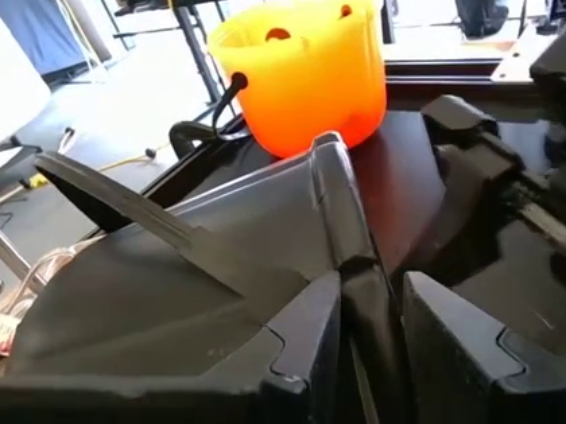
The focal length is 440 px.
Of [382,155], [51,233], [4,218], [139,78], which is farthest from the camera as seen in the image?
[139,78]

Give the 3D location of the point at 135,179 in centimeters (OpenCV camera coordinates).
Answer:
(-82.1, -18.0, 251.8)

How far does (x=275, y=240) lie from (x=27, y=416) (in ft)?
0.397

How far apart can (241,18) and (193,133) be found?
0.479 ft

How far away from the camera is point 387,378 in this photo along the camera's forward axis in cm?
9.5

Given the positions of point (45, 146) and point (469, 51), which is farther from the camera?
point (45, 146)

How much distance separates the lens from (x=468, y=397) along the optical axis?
58mm

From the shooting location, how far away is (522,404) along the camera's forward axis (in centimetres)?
4.5

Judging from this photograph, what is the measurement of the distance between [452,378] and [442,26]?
3.210 metres

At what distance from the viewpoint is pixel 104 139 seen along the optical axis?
3.146 m

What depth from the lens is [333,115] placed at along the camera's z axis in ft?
1.344

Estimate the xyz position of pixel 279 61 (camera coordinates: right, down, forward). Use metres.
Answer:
(-0.002, -0.127, 0.372)

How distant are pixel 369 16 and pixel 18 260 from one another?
1.099 feet

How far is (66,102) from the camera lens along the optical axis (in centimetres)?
412.1

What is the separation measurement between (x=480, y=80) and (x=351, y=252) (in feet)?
1.428

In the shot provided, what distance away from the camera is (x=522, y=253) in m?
0.282

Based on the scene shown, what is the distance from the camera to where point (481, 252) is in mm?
187

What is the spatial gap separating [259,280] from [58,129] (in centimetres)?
388.6

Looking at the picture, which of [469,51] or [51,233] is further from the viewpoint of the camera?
[51,233]

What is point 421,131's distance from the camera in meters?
0.444

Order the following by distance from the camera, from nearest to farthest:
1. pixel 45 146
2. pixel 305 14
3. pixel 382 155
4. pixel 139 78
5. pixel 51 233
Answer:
pixel 382 155, pixel 305 14, pixel 51 233, pixel 45 146, pixel 139 78

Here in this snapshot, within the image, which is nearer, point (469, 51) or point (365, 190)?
point (365, 190)

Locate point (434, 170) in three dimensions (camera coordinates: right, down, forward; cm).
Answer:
(13.7, -3.8, 38.6)
